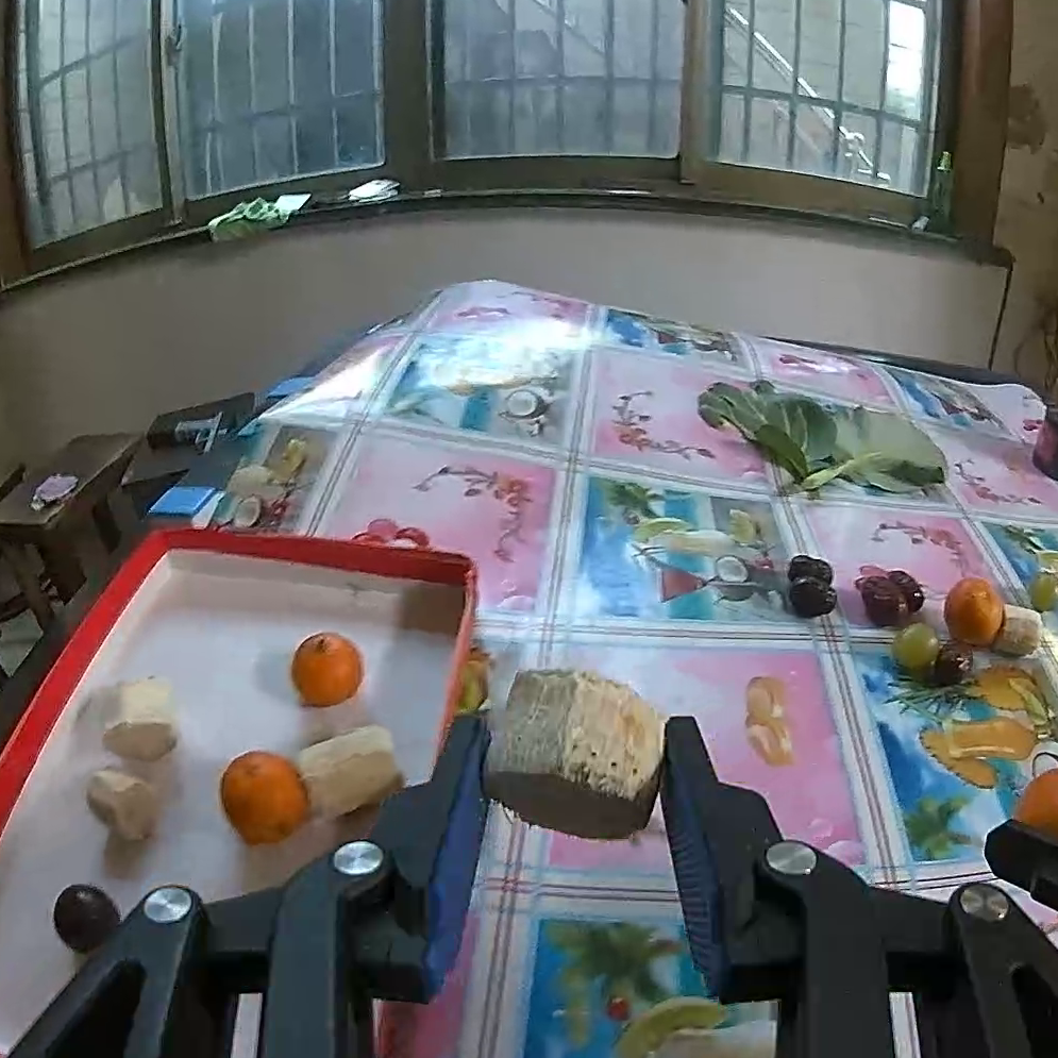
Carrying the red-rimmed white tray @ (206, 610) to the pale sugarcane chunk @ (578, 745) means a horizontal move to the right in the frame.
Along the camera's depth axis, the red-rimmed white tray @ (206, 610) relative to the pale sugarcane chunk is farther.
